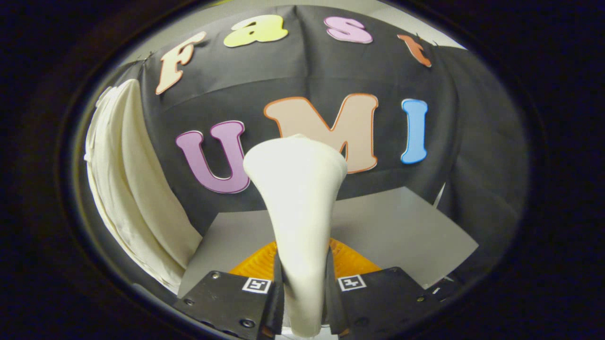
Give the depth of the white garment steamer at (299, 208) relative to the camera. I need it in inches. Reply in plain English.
Somewhere near 3.8 inches.
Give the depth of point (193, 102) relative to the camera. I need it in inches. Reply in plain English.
Somewhere near 13.4 inches.
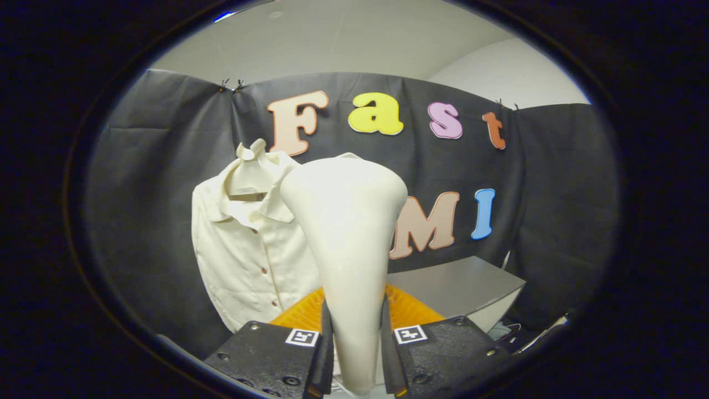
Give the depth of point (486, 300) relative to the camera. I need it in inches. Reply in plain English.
Somewhere near 13.1 inches.
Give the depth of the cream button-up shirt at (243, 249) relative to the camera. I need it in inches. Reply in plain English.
Somewhere near 12.0 inches.
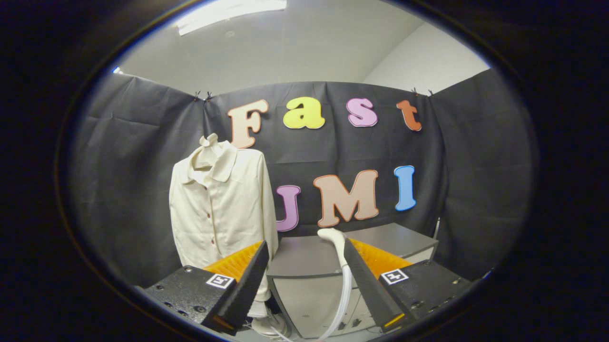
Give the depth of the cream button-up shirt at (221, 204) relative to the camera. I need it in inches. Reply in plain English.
Somewhere near 15.4 inches.
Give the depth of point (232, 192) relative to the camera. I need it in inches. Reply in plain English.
Somewhere near 15.8 inches.
